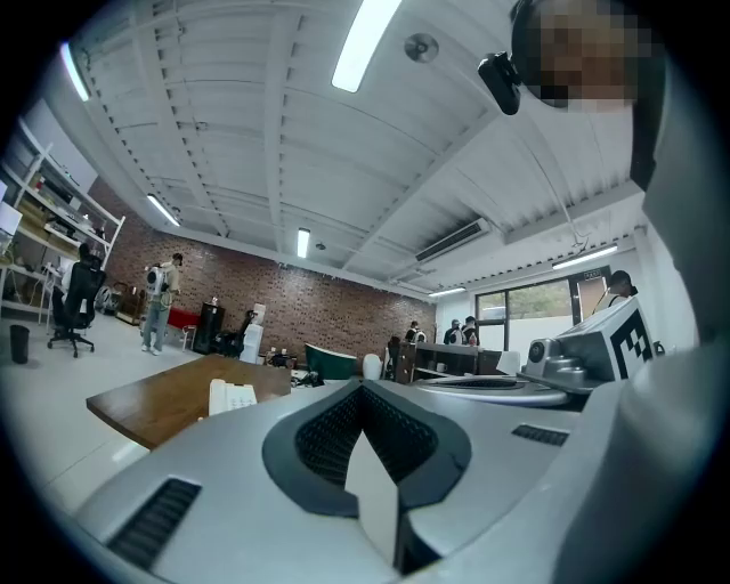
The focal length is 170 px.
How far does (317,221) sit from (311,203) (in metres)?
0.47

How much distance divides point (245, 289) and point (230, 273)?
547mm

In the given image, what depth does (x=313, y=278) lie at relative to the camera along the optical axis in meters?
4.18

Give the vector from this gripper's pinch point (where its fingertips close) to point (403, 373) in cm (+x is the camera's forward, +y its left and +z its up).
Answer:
(182.1, -46.3, -96.0)

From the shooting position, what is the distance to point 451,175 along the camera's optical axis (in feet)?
5.24

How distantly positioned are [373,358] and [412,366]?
2.39 metres

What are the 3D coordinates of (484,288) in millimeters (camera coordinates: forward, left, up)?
(4164, -3293, 54)

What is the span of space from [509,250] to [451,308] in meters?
2.65

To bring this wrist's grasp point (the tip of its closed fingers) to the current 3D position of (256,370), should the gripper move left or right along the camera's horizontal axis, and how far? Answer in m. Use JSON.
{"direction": "left", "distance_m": 0.711}

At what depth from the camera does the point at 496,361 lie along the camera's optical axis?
3.968 ft

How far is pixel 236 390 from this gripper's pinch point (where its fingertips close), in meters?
0.66

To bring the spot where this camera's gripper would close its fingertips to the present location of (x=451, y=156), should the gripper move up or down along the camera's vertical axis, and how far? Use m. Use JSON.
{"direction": "up", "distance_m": 1.325}

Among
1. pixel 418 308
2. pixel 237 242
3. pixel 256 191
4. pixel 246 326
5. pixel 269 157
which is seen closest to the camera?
pixel 269 157

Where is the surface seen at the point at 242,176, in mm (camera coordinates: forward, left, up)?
(1909, 1766, 1653)

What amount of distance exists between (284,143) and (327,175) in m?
0.65

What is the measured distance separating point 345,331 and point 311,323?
84.7 cm

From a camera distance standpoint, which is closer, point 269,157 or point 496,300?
point 269,157

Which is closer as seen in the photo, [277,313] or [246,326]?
[246,326]

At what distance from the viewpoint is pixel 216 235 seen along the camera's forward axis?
3420 millimetres

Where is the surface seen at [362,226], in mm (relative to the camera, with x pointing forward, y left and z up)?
(2895, 37, 1114)

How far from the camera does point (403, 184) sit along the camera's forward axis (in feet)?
6.24

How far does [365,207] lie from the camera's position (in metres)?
2.41

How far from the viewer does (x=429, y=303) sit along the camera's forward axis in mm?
5474

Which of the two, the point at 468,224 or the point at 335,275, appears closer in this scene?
the point at 468,224

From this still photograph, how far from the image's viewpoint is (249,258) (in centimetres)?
367.0

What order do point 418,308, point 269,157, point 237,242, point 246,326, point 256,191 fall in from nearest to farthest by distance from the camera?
1. point 269,157
2. point 256,191
3. point 246,326
4. point 237,242
5. point 418,308

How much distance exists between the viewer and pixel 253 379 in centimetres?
80.0
